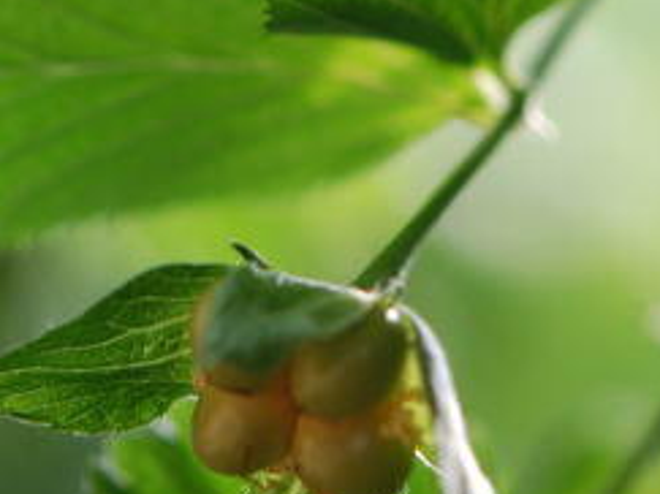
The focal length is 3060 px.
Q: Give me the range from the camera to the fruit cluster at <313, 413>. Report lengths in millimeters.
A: It's about 150 mm away.
